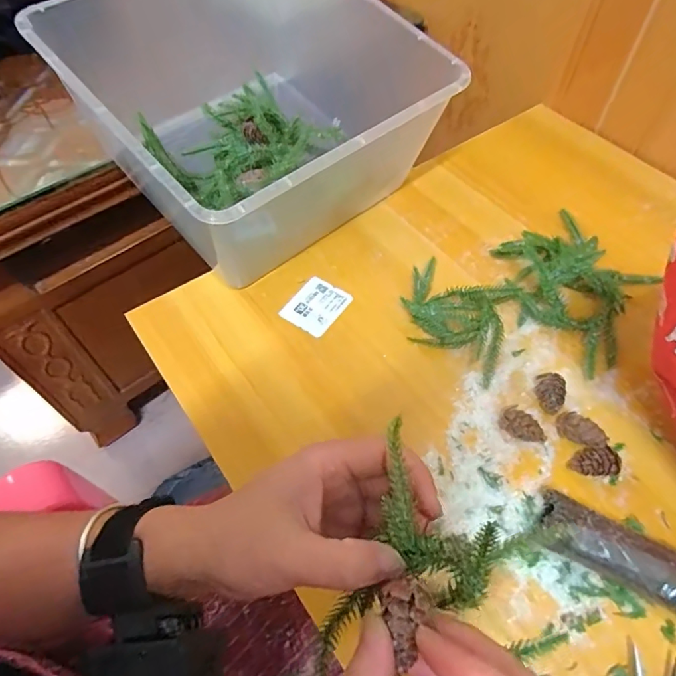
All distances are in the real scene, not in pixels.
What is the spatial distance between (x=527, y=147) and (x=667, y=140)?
0.525ft

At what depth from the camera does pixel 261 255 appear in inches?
20.06

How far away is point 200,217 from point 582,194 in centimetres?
43.3

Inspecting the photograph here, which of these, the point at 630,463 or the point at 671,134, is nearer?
the point at 630,463

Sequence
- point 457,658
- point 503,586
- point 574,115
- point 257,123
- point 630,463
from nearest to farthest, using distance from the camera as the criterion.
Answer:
point 457,658
point 503,586
point 630,463
point 257,123
point 574,115

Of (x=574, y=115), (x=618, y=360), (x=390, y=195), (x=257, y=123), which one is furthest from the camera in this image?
(x=574, y=115)

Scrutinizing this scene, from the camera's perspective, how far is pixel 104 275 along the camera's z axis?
0.687m

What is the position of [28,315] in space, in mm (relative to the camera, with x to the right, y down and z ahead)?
(-407, -29, 641)

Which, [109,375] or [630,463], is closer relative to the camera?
[630,463]

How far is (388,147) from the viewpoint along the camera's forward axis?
46.3 cm

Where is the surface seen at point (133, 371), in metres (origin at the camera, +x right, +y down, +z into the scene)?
(-0.354, 0.058, 0.843)

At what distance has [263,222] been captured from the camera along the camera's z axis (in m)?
0.496

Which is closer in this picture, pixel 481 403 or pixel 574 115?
pixel 481 403

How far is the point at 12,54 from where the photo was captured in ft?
2.304

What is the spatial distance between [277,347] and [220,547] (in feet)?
0.786

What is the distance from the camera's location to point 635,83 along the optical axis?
1.911 ft

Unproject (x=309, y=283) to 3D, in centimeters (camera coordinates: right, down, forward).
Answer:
(-2.9, -5.5, 48.9)

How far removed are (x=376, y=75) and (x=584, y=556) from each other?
0.644 meters

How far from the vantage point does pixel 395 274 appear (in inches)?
19.52

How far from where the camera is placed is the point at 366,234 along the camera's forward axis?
52.7 cm

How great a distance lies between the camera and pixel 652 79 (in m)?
0.568

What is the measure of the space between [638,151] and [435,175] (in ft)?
0.867

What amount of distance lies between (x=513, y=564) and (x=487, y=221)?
1.176ft
